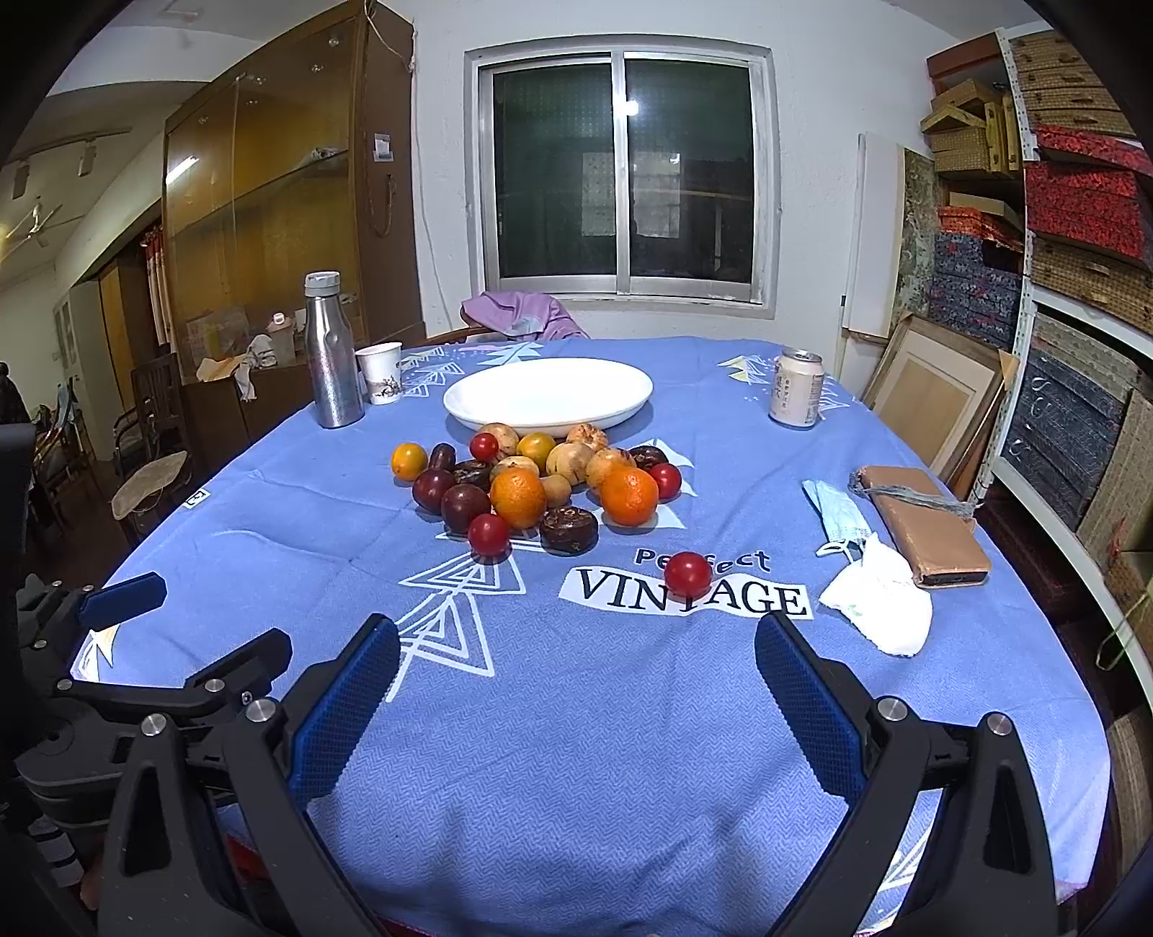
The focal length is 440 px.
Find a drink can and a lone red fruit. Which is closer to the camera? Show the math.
Drink can: at (795, 388), depth: about 48.5 cm
Lone red fruit: at (687, 574), depth: about 27.3 cm
Comparison: 27.3 < 48.5
Closer: lone red fruit
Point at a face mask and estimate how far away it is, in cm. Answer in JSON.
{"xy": [840, 516], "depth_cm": 32.7}
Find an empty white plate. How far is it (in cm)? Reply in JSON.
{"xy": [548, 395], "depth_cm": 59.1}
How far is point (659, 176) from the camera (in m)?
1.387
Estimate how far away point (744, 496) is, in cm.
37.9
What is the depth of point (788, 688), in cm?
8.8
